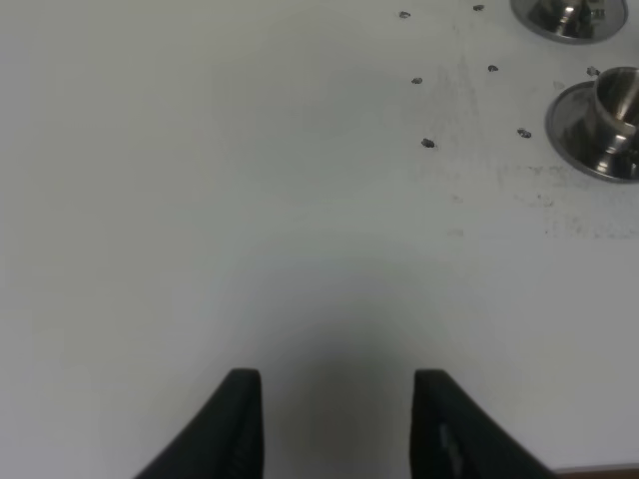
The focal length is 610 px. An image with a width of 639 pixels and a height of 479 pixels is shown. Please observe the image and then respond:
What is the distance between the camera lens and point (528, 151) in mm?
437

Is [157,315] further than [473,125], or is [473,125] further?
[473,125]

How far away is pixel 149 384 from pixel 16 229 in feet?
0.465

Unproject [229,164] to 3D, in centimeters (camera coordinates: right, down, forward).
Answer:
(-6.2, -5.1, 42.4)

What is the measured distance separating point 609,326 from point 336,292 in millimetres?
163

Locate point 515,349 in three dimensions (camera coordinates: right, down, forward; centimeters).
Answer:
(11.5, 6.6, 35.6)

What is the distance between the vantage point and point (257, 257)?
0.385 m

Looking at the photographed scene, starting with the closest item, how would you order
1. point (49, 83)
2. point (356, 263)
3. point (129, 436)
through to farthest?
point (129, 436)
point (356, 263)
point (49, 83)

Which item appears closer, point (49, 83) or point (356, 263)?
point (356, 263)

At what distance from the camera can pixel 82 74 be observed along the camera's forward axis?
46.7cm

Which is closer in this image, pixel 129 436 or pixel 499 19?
pixel 129 436

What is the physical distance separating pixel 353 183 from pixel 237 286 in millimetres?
110

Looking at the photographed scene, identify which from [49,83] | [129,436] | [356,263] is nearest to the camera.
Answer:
[129,436]

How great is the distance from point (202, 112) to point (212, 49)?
0.221 ft

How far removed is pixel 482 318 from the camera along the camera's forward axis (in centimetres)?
36.6

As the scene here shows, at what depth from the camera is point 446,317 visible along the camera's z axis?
0.366 metres

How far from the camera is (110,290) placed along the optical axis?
37.1 cm

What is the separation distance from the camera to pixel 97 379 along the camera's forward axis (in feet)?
1.120

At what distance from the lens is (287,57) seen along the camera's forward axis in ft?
1.585

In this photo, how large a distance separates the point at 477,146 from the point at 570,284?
0.119 m

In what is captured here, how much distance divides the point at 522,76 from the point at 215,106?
23.9cm

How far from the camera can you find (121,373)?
13.52 inches

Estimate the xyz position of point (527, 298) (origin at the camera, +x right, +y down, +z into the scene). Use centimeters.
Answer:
(12.8, 3.8, 37.4)
